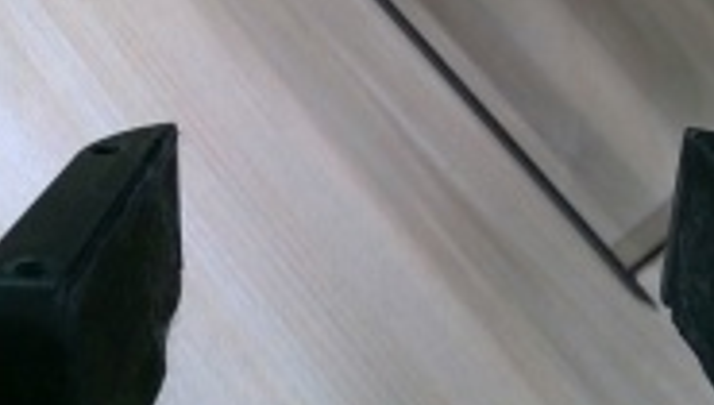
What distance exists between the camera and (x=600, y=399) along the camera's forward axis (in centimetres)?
19.6

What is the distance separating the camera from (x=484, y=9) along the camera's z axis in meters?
0.198

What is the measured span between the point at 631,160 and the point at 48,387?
0.156 metres

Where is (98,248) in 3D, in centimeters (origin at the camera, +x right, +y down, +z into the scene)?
(-2.3, 0.4, 7.5)

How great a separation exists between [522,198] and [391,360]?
0.159ft

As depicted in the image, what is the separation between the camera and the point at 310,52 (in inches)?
7.89

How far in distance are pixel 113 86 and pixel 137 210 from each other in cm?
12.6

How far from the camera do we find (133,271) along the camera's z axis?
85 millimetres

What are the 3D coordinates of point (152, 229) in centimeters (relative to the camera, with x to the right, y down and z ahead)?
(-2.2, 0.3, 9.2)

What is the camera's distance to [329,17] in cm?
20.0

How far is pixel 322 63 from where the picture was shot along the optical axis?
20.0 centimetres

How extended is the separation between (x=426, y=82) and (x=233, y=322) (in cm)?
7.3

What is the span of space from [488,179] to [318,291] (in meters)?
0.048

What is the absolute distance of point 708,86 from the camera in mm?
195

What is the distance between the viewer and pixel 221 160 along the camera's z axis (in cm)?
20.1

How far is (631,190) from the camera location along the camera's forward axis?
196 mm

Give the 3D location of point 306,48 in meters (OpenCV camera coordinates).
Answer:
(-0.012, -0.038, 0.201)
